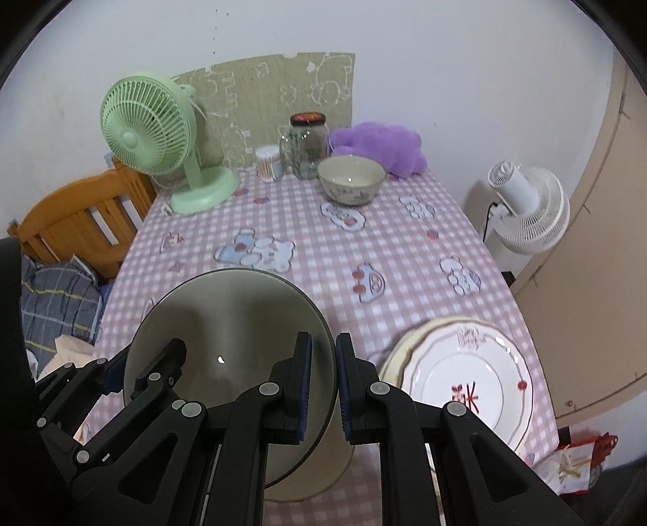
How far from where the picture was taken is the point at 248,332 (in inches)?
6.12

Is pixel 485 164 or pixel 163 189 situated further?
pixel 485 164

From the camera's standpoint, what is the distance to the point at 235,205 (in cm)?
47.0

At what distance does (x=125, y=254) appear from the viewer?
2.283 feet

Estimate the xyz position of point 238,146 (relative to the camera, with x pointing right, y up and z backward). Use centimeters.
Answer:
(-20.5, 32.5, -53.2)

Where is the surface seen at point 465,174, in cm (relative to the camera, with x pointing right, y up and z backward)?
(45.6, 32.7, -64.6)

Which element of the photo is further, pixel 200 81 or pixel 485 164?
pixel 485 164

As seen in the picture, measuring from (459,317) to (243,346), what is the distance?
24.5 cm

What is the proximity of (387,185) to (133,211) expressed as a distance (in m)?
0.75

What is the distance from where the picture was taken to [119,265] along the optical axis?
747 millimetres

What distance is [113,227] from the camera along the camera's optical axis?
23.80 inches

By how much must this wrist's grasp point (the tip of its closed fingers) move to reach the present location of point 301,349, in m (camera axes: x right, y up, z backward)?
(-0.009, 0.006, 0.027)

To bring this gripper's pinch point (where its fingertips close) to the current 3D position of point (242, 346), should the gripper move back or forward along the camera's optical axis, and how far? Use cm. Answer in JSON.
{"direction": "forward", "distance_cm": 2.8}

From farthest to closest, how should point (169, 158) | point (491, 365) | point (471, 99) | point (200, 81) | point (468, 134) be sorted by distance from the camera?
point (468, 134) → point (471, 99) → point (200, 81) → point (169, 158) → point (491, 365)

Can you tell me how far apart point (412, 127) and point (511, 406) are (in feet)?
2.07

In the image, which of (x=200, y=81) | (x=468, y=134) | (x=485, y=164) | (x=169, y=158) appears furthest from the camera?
(x=485, y=164)

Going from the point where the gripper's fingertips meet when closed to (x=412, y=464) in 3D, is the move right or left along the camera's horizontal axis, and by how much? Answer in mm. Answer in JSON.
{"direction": "right", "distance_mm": 21}

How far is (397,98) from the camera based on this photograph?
0.47 m

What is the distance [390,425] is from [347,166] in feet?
1.56

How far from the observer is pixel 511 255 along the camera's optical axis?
1.03 m

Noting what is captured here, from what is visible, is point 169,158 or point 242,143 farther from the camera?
point 242,143

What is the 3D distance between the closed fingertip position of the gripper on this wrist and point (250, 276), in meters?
0.06

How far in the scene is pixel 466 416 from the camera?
0.196 feet

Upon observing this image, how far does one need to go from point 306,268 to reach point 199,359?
23.9cm

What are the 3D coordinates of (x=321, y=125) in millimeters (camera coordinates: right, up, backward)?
(1, 302, -429)

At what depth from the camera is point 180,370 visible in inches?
5.04

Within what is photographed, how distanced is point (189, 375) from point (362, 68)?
620mm
